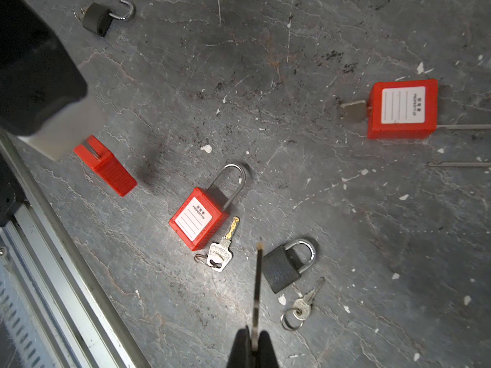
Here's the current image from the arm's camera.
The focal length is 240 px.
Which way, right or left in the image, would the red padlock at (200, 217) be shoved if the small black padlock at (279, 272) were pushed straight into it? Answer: left
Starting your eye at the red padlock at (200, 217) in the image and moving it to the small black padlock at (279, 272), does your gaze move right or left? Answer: right
